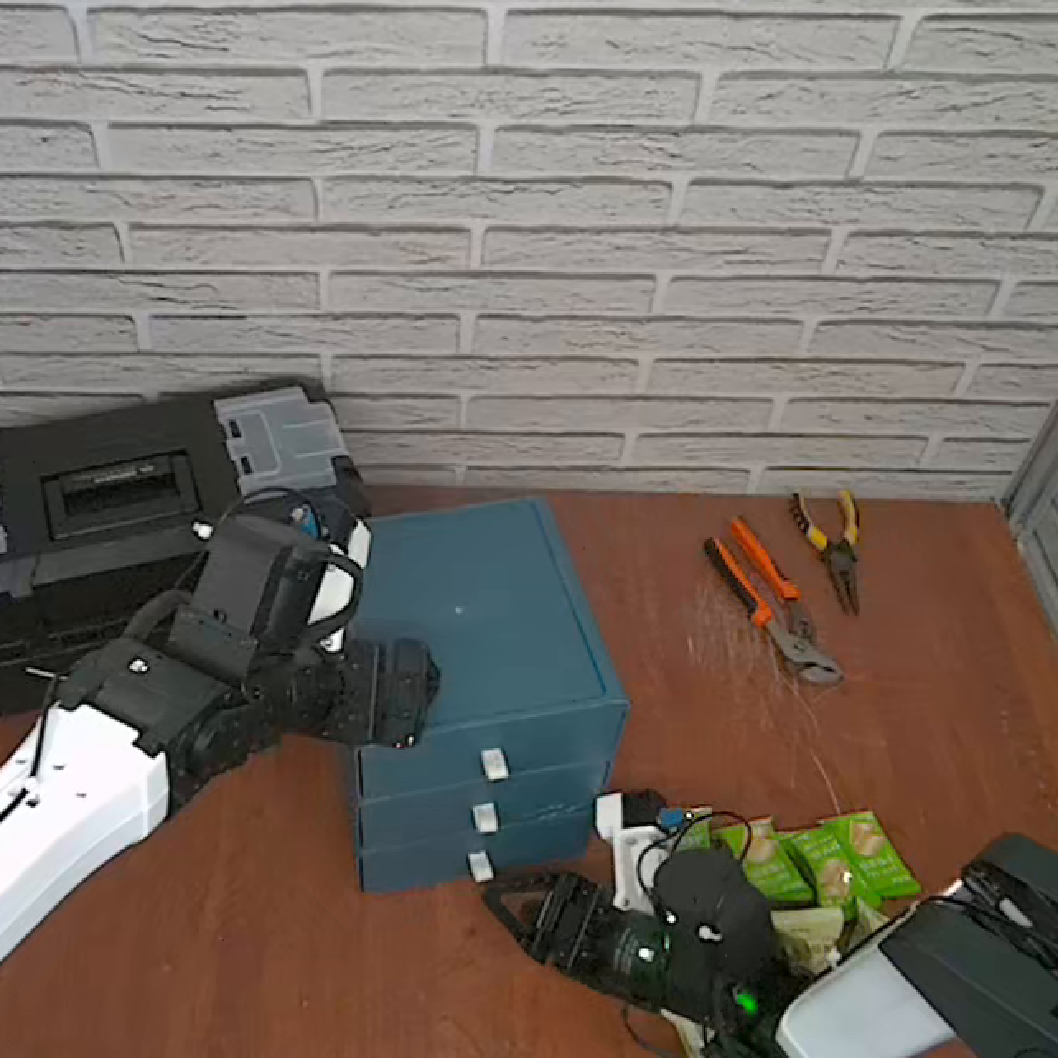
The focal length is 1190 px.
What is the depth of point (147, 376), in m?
1.159
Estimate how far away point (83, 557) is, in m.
0.955
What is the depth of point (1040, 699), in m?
1.080
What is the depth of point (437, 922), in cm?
94.2
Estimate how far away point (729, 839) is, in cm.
97.3
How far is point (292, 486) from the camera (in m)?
0.993
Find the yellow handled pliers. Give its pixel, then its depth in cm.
(842, 569), 117.0 cm
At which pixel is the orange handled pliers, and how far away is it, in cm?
(772, 599), 114.9 cm
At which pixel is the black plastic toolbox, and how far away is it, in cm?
(4, 566), 94.2 cm
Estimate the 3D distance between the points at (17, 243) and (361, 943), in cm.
66.8
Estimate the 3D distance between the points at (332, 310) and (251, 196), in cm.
13.3
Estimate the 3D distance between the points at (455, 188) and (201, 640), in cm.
55.4
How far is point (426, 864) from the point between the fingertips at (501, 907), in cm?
6.7
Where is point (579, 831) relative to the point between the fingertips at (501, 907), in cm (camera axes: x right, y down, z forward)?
5.6, -6.3, -2.4
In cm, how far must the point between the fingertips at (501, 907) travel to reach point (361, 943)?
11.3
